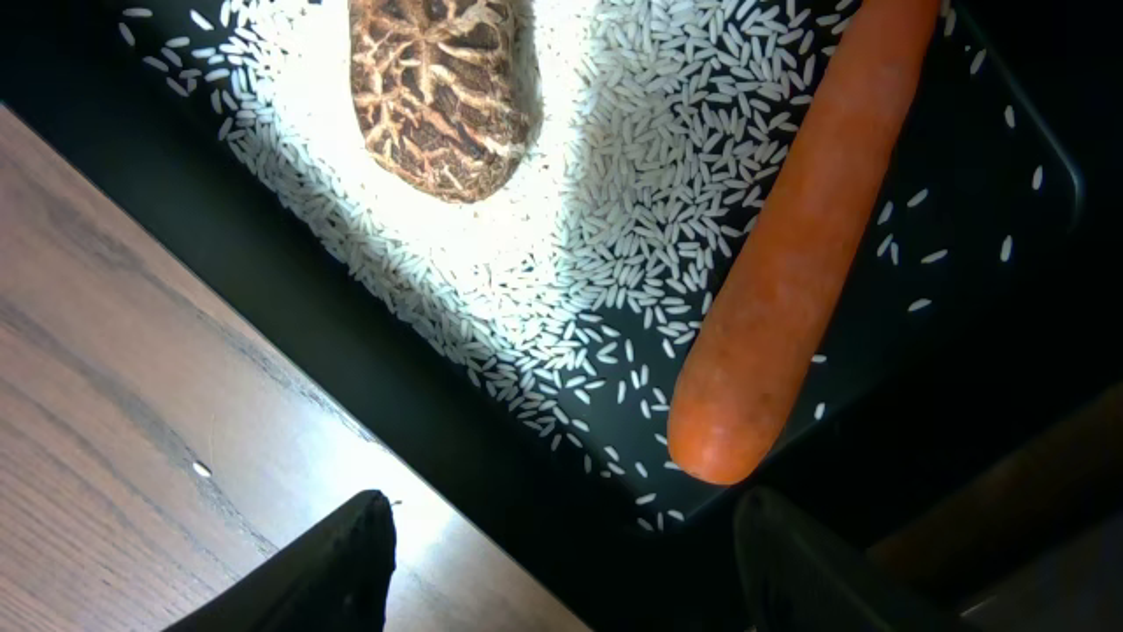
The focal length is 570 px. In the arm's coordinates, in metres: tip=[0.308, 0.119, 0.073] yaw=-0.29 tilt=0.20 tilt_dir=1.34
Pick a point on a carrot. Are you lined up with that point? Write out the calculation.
Carrot: pixel (743, 374)
Spot straight below the gripper: (566, 360)
Offset right in the image ≈ 0.045 m
Offset up in the image ≈ 0.006 m (as if seen from straight overhead; perspective puts the point's pixel below the landing spot)
Image right, in the arm's axes = (cos(yaw), sin(yaw)) = (cos(-0.29), sin(-0.29)) = (0.958, -0.286)
Image up, in the arm's axes = (-sin(yaw), cos(yaw)) = (0.286, 0.958)
Move = offset right × image right + offset up × image up = 0.045 × (0.958, -0.286) + 0.006 × (0.286, 0.958) = (0.045, -0.007) m
New position = tip + move = (0.308, 0.119) + (0.045, -0.007) = (0.353, 0.112) m
Distance to move = √(0.045² + (-0.007)²) = 0.046 m
Lined up (within 0.02 m)? 0.046 ≥ 0.02, so no
